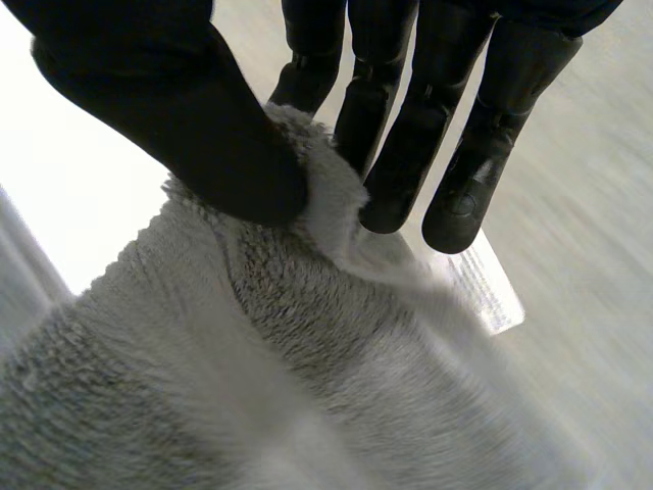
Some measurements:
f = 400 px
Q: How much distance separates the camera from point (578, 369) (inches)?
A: 19.2 inches.
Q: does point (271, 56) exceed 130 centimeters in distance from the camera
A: No.
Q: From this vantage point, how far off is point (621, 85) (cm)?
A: 45.7 centimeters.
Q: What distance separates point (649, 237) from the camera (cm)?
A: 45.2 centimeters.
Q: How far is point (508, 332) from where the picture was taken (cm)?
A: 51.7 centimeters.
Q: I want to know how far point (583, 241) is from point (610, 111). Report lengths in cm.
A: 15.3 centimeters.
